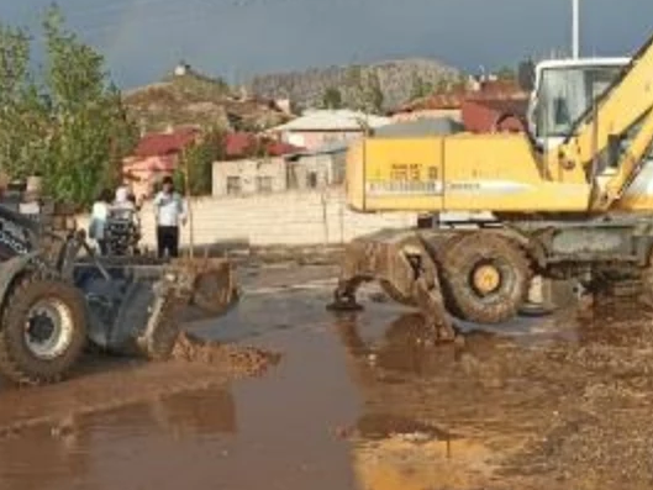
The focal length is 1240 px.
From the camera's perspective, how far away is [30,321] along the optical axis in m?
9.99

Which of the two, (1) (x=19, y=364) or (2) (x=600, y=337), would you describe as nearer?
(1) (x=19, y=364)

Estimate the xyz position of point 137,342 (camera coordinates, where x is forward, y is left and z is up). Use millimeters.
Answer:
(11163, 1716, -885)

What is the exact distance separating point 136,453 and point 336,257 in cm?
1663

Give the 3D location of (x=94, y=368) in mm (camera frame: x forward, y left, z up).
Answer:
(10851, 2052, -1091)

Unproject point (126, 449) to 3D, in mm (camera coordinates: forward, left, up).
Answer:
(8087, 1315, -1346)

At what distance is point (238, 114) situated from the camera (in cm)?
7651

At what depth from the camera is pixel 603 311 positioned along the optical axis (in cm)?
1456

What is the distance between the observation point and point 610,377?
1030 centimetres

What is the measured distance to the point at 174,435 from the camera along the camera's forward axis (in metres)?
8.52

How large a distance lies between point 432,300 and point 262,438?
5.06 meters

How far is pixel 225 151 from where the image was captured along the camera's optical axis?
4973 cm

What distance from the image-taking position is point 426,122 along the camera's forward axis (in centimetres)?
1606

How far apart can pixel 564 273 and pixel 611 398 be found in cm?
540

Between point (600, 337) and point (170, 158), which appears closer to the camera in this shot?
point (600, 337)

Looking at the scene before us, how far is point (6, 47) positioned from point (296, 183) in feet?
30.6

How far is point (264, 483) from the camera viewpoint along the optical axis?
23.6 feet

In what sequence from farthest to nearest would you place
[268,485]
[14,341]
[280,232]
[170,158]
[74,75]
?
[170,158] → [74,75] → [280,232] → [14,341] → [268,485]

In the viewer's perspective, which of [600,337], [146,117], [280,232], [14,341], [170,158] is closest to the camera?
[14,341]

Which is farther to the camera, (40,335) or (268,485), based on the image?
(40,335)

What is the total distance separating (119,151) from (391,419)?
3089 centimetres

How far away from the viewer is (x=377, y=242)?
46.2 ft

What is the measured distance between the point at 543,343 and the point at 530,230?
2.31 metres
